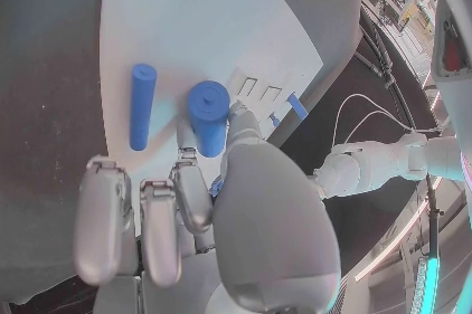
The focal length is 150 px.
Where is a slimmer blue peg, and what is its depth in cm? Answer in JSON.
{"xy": [143, 106], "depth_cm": 8.0}
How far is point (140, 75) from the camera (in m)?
0.07
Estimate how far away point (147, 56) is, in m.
0.07
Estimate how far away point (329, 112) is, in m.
0.61
